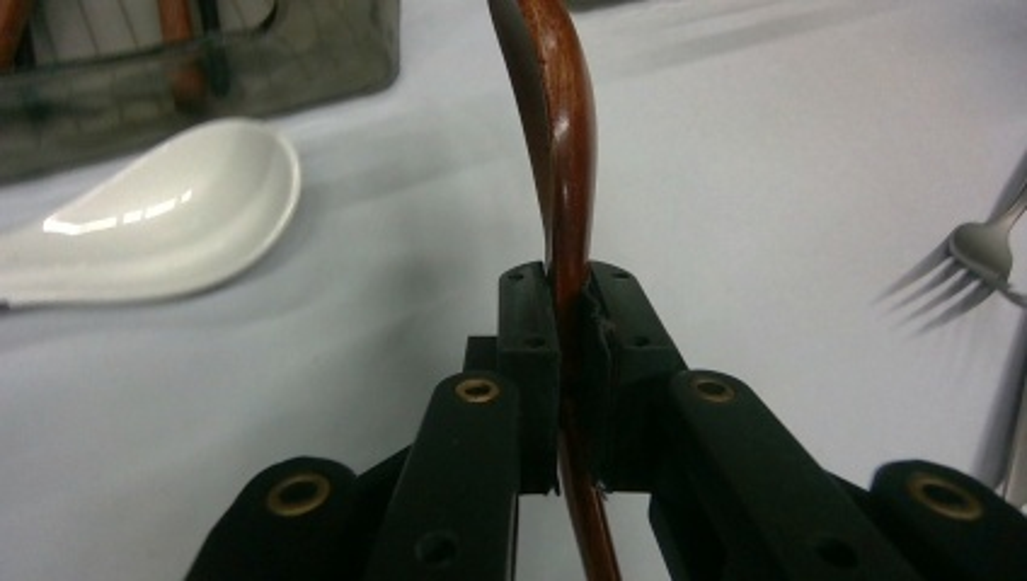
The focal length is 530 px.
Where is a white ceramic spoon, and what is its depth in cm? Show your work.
Pixel: (156, 219)
Endpoints: (32, 304), (297, 154)
Size in pixels = √((297 − 32)² + (304 − 154)²) = 305 px
Physical size ≈ 6.6 cm
Distance from the camera = focal length × physical size ÷ size in pixels = 530 × 6.6 ÷ 305 = 11.5 cm
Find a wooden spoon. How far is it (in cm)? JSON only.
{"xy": [558, 146], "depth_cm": 9.1}
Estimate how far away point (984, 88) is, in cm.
23.6
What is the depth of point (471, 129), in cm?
17.1
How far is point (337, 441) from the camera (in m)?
0.126
